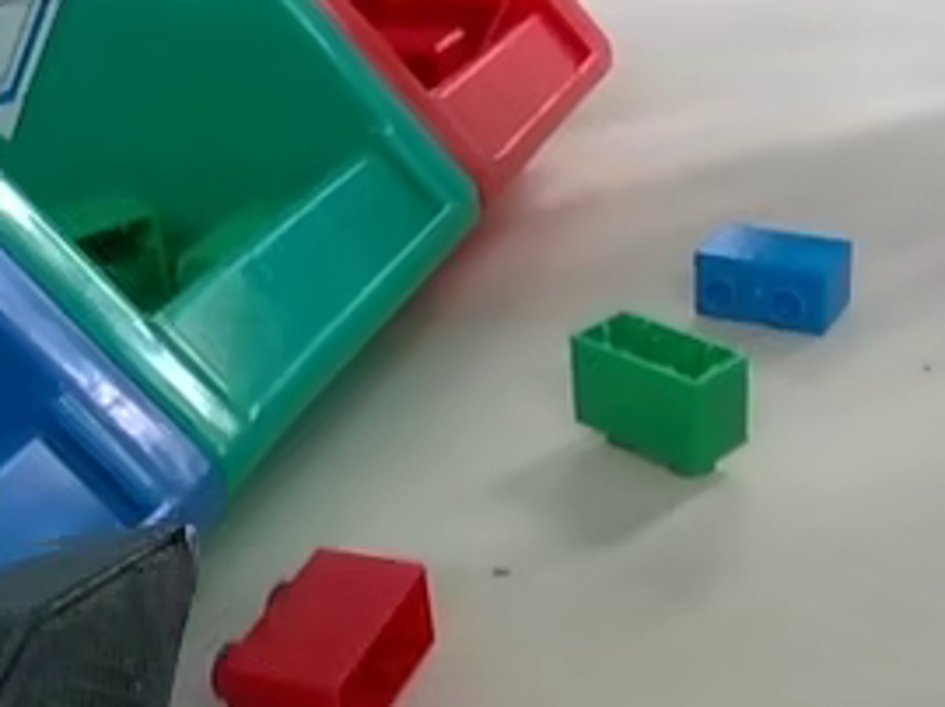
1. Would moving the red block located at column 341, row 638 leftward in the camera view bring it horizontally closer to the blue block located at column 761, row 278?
no
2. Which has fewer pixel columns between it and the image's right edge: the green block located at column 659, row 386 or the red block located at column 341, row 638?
the green block
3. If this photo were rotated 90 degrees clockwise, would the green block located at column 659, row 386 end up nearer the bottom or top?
bottom
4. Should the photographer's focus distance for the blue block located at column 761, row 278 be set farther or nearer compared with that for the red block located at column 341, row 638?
farther
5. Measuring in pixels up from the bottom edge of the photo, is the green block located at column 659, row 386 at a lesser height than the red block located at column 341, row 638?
no
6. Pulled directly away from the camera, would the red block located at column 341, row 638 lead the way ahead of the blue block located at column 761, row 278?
no
